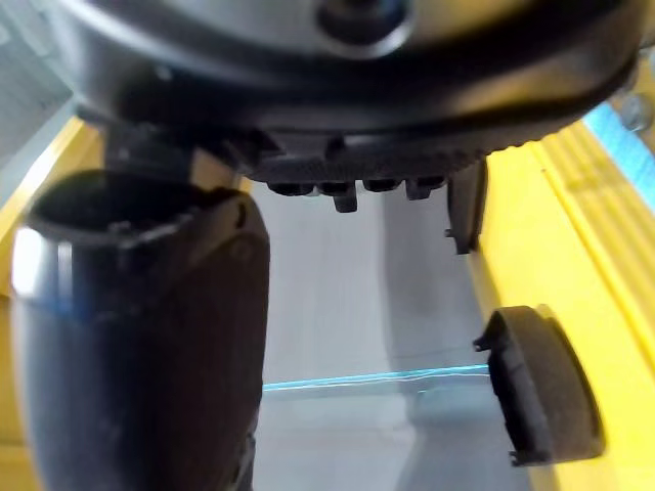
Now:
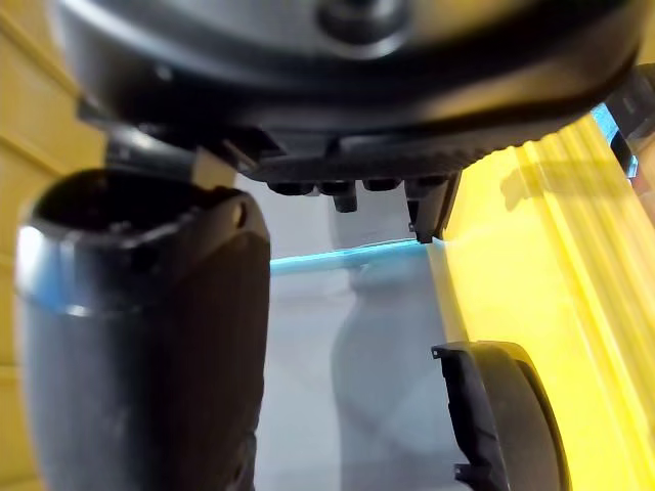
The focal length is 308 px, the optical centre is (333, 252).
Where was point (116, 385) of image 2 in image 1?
on the gripper
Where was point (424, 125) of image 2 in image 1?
on the gripper
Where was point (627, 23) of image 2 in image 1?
on the gripper
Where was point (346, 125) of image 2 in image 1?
on the gripper
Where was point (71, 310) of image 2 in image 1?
moved
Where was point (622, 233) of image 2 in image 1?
out of view
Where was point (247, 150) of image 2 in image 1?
on the gripper
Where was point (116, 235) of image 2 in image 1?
on the gripper
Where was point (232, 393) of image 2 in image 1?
on the gripper
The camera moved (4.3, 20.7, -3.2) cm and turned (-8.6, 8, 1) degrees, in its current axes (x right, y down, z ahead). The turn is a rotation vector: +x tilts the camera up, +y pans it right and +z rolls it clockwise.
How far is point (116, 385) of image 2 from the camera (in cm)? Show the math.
Match in image 1: it moves with the camera, so can't triangulate
Estimated depth: about 4.1 cm
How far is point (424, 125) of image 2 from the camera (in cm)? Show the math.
Match in image 1: it moves with the camera, so can't triangulate
Estimated depth: about 5.3 cm
